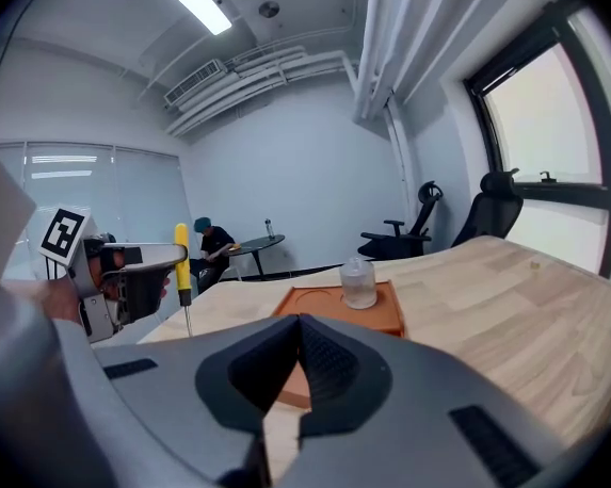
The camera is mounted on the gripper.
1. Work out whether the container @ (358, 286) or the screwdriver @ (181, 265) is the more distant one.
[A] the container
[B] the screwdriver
[A] the container
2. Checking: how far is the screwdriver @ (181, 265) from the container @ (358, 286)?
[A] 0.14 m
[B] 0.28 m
[B] 0.28 m
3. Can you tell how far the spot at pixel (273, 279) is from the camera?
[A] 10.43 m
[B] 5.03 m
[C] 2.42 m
[C] 2.42 m
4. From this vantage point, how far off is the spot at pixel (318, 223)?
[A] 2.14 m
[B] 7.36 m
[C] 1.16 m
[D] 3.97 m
[A] 2.14 m
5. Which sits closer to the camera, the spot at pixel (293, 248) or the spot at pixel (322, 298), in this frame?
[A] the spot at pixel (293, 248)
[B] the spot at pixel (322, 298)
[B] the spot at pixel (322, 298)
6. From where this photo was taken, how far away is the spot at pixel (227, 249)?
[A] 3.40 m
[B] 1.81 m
[B] 1.81 m
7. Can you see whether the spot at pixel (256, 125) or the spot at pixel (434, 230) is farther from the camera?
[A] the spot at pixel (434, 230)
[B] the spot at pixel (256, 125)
[B] the spot at pixel (256, 125)
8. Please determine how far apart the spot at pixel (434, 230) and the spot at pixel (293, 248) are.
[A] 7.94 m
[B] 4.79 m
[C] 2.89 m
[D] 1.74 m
[D] 1.74 m
